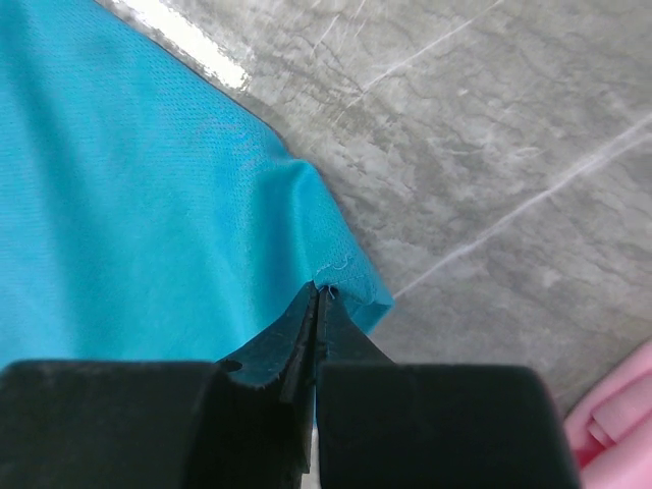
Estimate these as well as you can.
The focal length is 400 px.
the teal cloth near [133, 204] → the point at [47, 261] length (mm) = 41
camera range to the teal cloth near [133, 204] (mm) = 152
lens-to-point at [35, 261] distance (mm) = 152
the point at [591, 339] depth from viewpoint (mm) = 187
the point at [52, 108] minus the point at [347, 342] depth (mm) = 49
distance between the point at [288, 277] and the point at [294, 233] (mm) = 18
